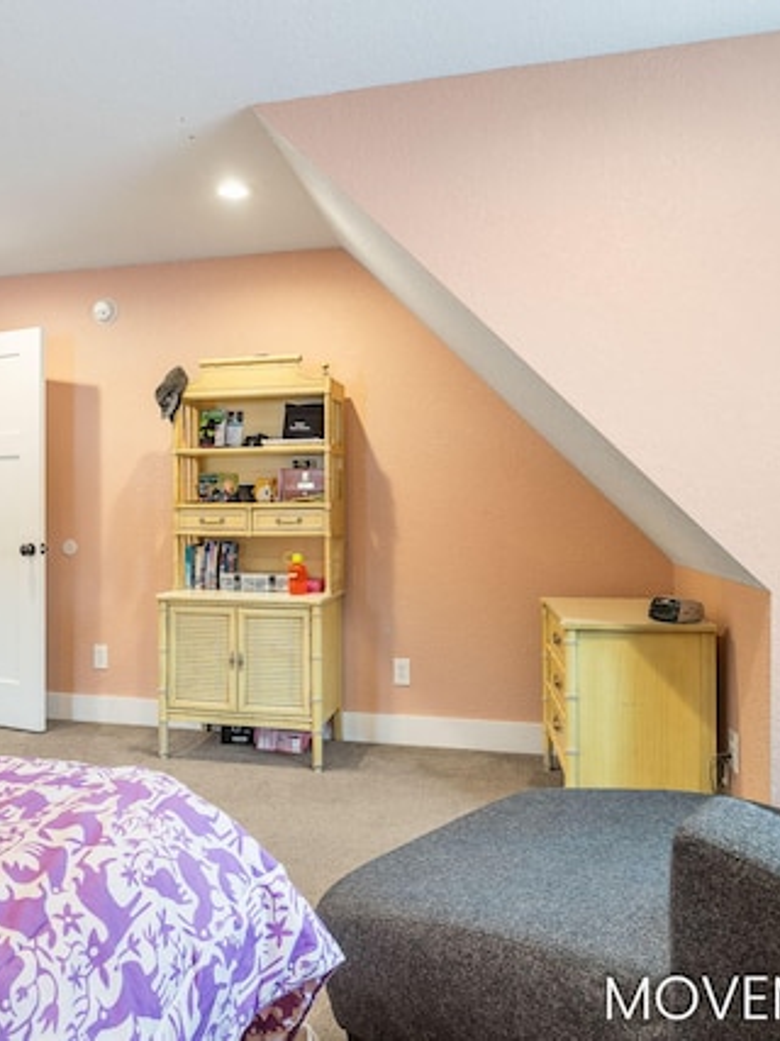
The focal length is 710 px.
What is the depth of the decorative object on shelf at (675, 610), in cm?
239.1
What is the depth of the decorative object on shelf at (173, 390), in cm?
330.5
